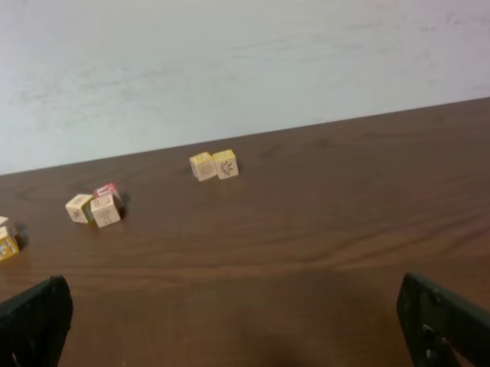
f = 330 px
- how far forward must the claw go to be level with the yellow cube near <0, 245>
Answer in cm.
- 27.3 centimetres
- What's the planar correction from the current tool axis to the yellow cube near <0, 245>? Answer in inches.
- 11.5 inches left, 6.9 inches down
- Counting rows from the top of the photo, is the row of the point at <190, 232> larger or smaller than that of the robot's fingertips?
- Smaller
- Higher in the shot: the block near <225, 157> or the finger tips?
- The block near <225, 157>
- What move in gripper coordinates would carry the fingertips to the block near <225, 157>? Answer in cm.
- 0.7 centimetres left, 9.9 centimetres down, 38.8 centimetres forward
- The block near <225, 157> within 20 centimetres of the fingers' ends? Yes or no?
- No
